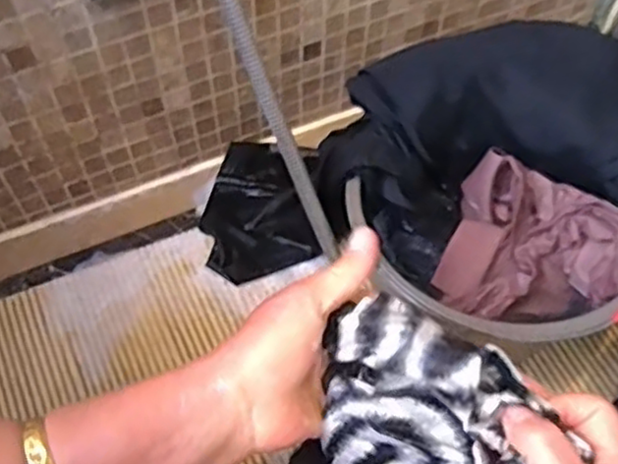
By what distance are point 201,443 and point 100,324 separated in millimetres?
448

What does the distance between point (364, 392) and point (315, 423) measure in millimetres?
35

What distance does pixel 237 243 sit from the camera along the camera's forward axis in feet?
2.588

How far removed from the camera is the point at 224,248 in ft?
2.588

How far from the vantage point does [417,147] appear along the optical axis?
65.8 cm

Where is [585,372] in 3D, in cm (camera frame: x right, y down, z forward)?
(28.7, 14.9, 73.4)

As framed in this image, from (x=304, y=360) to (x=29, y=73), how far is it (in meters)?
0.473

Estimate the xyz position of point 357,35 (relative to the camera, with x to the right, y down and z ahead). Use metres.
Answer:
(0.053, -0.221, 0.849)

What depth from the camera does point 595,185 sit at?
2.071 ft

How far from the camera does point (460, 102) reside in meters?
0.653

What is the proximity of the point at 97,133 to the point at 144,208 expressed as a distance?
11.4cm

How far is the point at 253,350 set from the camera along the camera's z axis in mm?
347

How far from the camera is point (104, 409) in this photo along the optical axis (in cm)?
33.1

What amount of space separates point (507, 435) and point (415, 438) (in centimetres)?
4.6

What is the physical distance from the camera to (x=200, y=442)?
33.4cm

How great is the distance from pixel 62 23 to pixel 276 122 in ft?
0.815

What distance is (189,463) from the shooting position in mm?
334

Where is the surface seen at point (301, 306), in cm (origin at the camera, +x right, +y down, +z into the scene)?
(-0.5, 3.9, 35.9)
